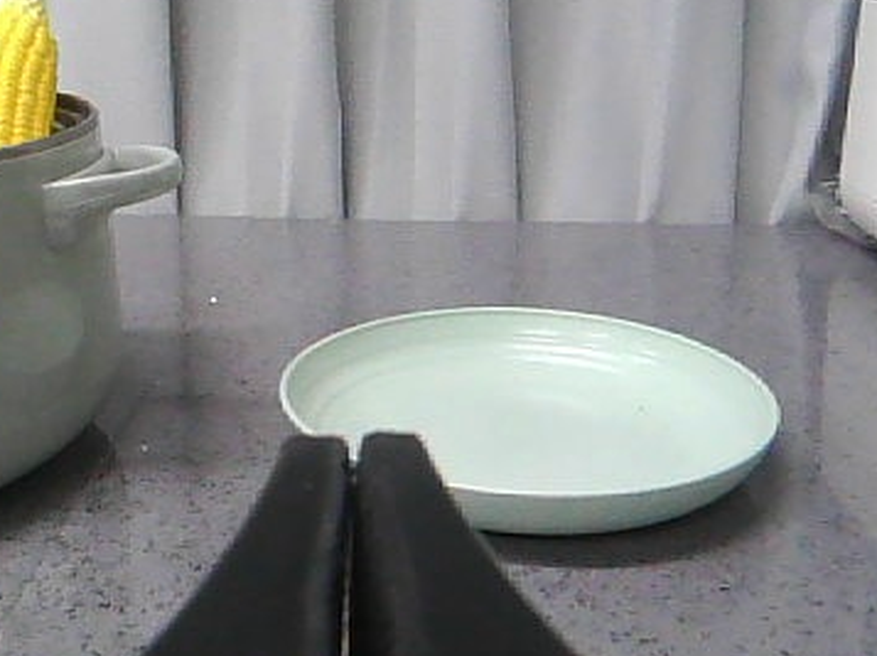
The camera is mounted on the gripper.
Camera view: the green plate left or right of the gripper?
Looks like right.
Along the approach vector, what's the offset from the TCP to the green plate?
That'd be 0.341 m.
